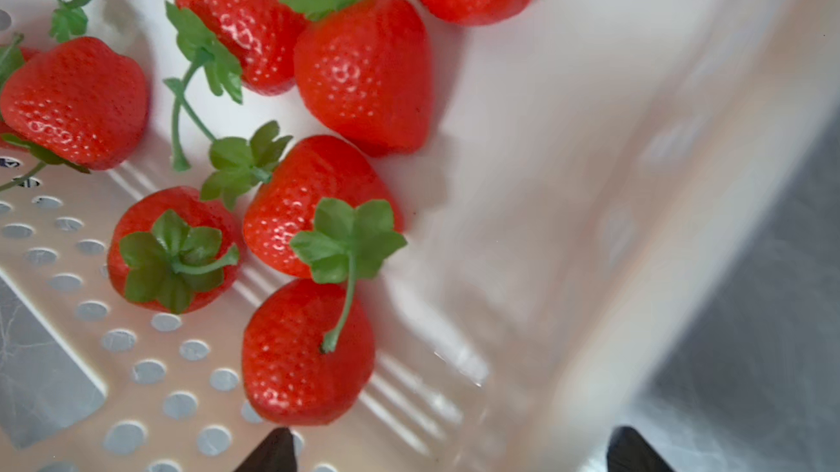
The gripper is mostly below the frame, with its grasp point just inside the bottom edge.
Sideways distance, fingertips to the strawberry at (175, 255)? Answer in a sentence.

Compared with the fingertips, the strawberry at (175, 255) sits off to the side by 9.3 centimetres to the left.

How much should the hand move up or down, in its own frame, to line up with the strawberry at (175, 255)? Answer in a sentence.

To bring the jaws onto the strawberry at (175, 255) vertically in the wrist view, the gripper should travel 1.0 centimetres up.

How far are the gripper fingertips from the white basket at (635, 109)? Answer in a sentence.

The distance separating the white basket from the fingertips is 8.8 centimetres.

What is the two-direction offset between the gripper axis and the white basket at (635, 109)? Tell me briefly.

It's 4.6 centimetres to the right and 5.8 centimetres up.

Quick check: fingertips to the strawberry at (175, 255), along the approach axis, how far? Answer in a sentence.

Measured along the approach axis, the fingertips are short of the strawberry at (175, 255) by 5.8 centimetres.

